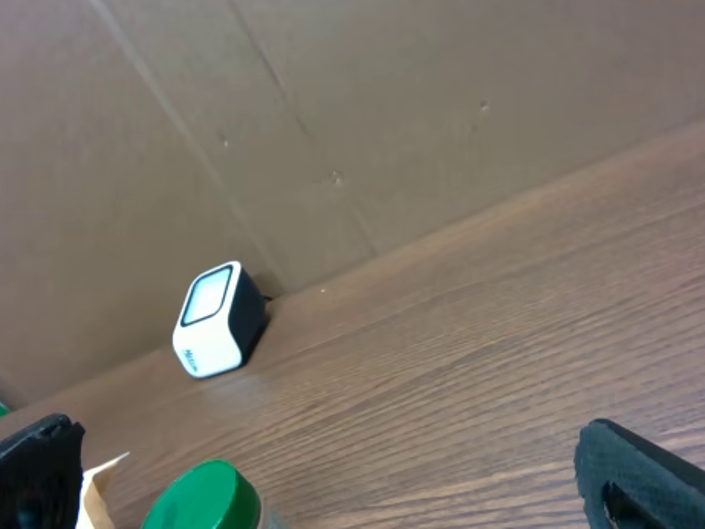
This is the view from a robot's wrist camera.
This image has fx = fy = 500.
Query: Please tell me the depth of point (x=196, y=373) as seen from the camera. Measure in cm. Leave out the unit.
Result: 60.2
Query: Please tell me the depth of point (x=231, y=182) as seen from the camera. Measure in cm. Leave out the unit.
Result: 64.1
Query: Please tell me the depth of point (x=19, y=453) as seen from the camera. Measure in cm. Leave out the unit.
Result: 7.3
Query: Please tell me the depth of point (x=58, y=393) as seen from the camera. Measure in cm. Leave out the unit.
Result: 86.2
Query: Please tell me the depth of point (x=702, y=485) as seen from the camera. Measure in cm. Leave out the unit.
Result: 7.0
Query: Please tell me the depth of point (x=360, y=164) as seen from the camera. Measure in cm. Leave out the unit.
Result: 60.7
